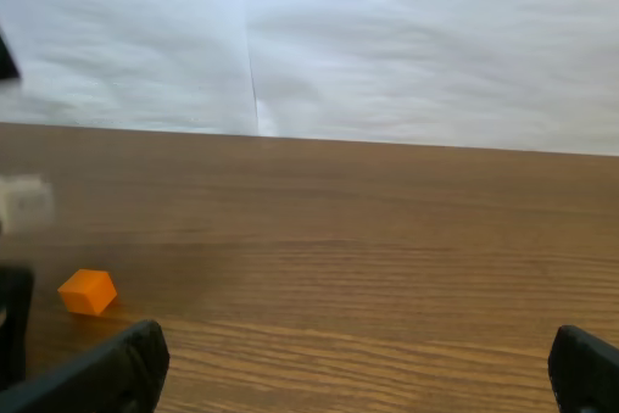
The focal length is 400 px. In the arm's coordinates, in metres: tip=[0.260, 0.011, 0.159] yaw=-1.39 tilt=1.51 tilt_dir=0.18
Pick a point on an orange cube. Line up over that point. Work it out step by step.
Orange cube: pixel (87, 292)
Going straight down, the gripper lands: below the image
Error right in the image: about -0.218 m
Error up in the image: about 0.170 m
Image right, in the arm's axes = (cos(yaw), sin(yaw)) = (cos(-1.39), sin(-1.39)) = (0.180, -0.984)
Image up, in the arm's axes = (-sin(yaw), cos(yaw)) = (0.984, 0.180)
Move = error right * image right + error up * image up = -0.218 * (0.180, -0.984) + 0.170 * (0.984, 0.180) = (0.128, 0.245) m
Goal = tip + move = (0.260, 0.011) + (0.128, 0.245) = (0.388, 0.256) m
Length of the move = sqrt(0.128^2 + 0.245^2) = 0.276 m
Lined up before the move (within 0.02 m)? 0.276 >= 0.02, so no
